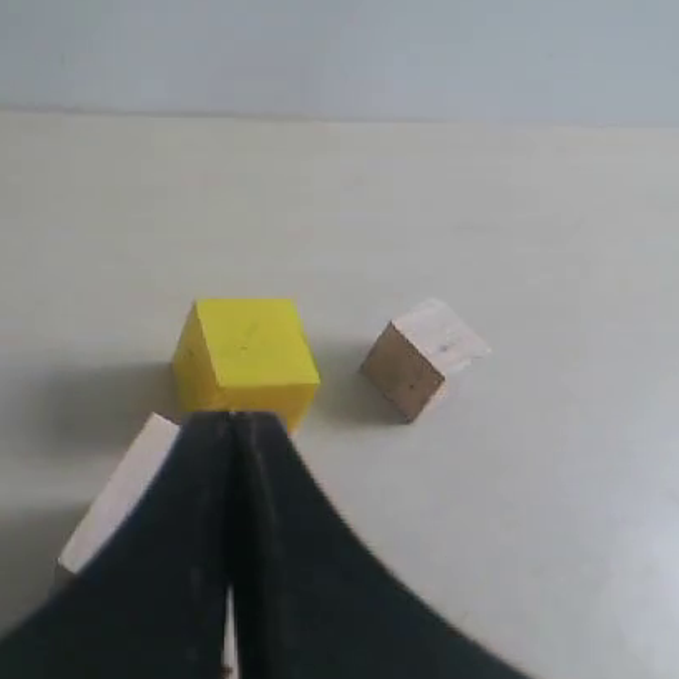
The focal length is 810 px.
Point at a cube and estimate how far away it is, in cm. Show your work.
Position in the image: (243, 354)
Edges: (179, 343), (316, 369)
Size in pixels = √((316 − 179)² + (369 − 343)²) = 139 px
True size ≈ 8.2 cm
Distance from the camera = focal length × true size ÷ size in pixels = 810 × 8.2 ÷ 139 = 47.8 cm
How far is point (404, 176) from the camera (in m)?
0.711
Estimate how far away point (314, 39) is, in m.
0.663
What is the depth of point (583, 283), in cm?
67.2
